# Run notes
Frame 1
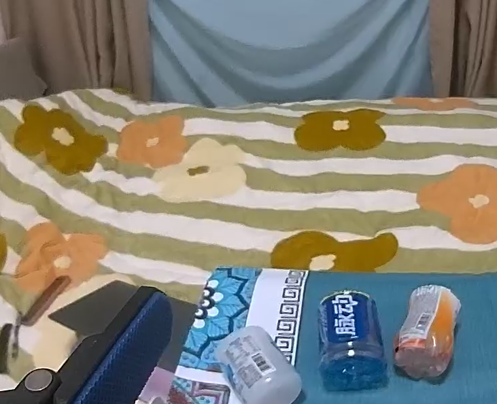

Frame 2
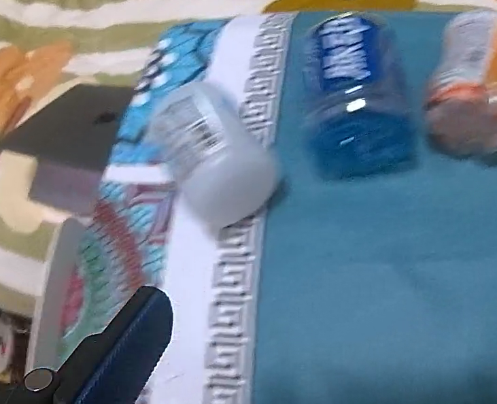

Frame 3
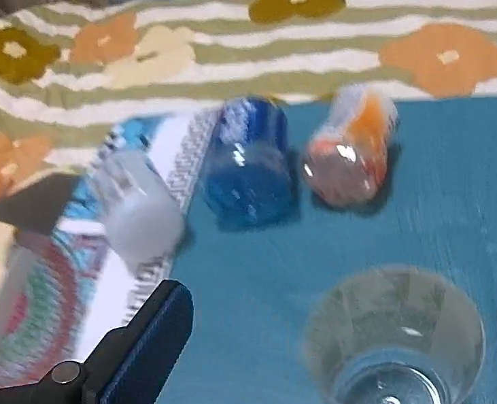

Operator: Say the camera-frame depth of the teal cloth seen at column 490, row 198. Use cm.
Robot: about 27.8 cm
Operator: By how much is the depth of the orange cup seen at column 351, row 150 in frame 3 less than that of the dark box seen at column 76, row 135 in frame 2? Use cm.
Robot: 24.2 cm
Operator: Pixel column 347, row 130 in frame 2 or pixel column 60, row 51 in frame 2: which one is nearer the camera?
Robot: pixel column 347, row 130 in frame 2
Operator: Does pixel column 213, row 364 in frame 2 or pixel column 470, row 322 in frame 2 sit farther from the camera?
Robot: pixel column 213, row 364 in frame 2
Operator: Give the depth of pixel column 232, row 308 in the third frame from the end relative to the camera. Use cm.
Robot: about 49.6 cm
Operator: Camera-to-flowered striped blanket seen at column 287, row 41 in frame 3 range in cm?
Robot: about 88.6 cm
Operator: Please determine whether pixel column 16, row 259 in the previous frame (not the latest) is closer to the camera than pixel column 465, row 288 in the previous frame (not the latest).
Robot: no
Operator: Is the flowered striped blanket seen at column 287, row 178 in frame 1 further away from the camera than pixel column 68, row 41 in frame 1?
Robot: no
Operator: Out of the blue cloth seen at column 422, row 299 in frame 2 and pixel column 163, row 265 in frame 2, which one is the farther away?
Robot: pixel column 163, row 265 in frame 2
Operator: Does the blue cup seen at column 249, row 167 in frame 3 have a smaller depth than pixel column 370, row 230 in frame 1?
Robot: yes
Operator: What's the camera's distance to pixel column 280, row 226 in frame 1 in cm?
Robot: about 89.5 cm
